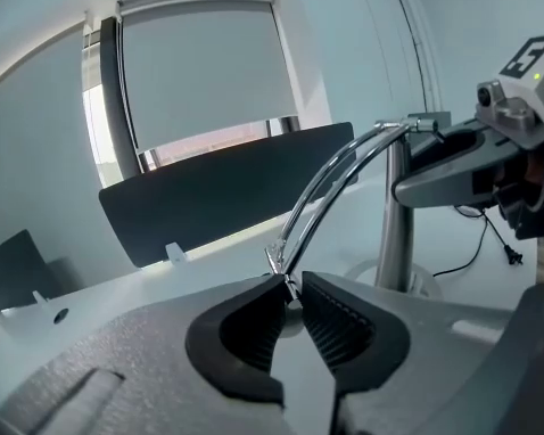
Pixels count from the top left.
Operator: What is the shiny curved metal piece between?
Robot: The gripper's black jaws.
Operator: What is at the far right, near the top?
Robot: It is another grey and black robot gripper.
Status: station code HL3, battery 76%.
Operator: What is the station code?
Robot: HL3
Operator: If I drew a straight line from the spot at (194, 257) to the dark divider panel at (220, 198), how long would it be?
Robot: 18.5 cm
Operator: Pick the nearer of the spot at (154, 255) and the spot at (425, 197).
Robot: The spot at (425, 197)
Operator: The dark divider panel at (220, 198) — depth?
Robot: 46.1 cm
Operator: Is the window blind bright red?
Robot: No, the window blind is a pale grey colour.
